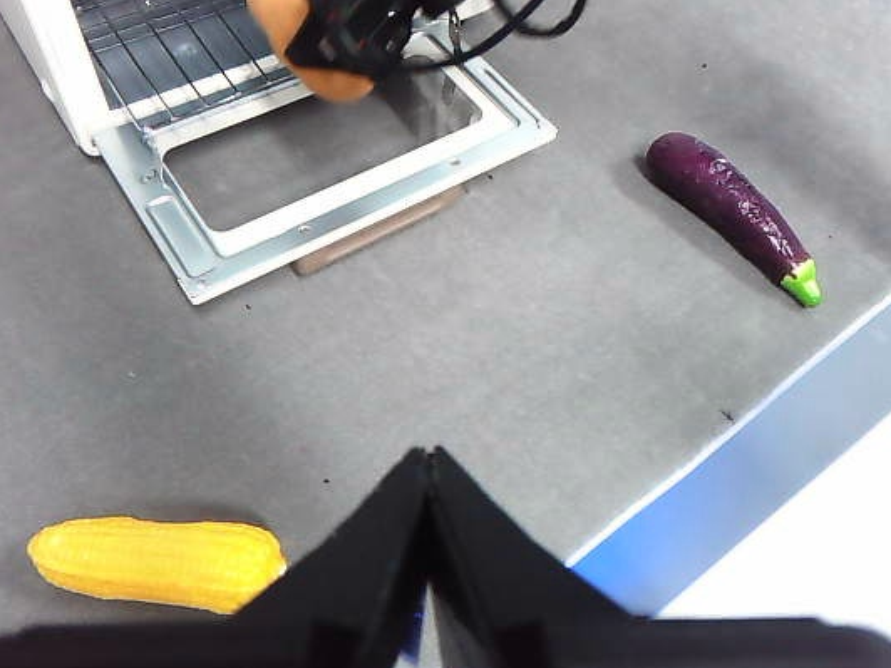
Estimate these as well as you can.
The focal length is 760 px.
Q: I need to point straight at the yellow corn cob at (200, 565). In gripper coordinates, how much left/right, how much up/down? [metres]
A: 0.118 left and 0.187 down
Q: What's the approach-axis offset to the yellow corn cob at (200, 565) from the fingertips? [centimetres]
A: 22.1
